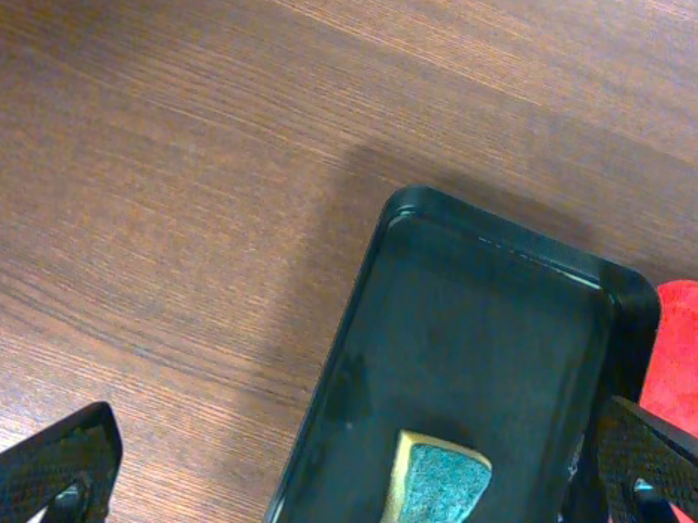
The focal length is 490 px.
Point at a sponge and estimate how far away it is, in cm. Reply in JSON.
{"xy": [440, 479], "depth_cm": 28.2}
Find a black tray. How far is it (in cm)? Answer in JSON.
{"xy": [500, 324], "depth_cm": 33.2}
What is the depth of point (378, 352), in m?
0.320
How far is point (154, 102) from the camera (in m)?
0.339
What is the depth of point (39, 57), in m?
0.337
